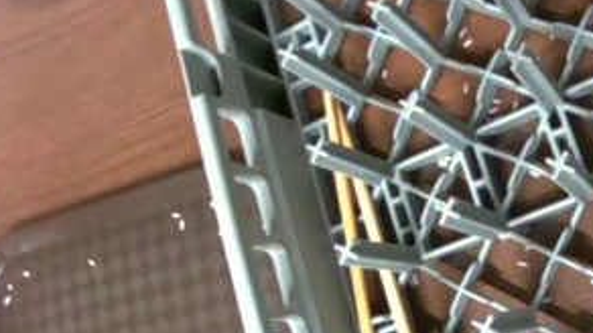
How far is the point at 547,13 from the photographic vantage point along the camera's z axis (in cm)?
35.3

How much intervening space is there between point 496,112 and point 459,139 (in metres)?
0.026

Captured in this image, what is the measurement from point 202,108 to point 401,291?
14.5cm

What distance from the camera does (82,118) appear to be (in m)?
0.558

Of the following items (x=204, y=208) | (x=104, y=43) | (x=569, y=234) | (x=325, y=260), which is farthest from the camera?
(x=104, y=43)

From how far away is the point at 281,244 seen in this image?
35.8 centimetres

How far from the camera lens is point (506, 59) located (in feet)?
1.168

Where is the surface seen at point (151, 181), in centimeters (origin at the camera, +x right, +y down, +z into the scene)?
(-10.2, 1.2, 50.8)

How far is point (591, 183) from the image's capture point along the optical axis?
318 mm

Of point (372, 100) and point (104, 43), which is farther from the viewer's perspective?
point (104, 43)

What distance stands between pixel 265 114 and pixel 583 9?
18.9 centimetres

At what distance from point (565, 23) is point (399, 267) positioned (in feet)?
0.530

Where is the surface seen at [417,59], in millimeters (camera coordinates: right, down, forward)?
(73, -64, 396)

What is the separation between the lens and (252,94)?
0.405 m

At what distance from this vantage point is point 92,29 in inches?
22.40

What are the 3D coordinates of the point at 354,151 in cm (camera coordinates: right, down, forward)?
(3.4, -0.8, 38.0)

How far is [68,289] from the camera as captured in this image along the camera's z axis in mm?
530

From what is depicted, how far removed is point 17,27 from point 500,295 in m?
0.476

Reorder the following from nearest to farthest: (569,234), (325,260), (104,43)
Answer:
(569,234) < (325,260) < (104,43)

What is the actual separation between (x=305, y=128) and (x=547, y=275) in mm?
174

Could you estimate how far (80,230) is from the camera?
21.01 inches

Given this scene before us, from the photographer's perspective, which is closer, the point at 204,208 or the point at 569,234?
the point at 569,234

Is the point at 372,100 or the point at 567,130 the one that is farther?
the point at 372,100
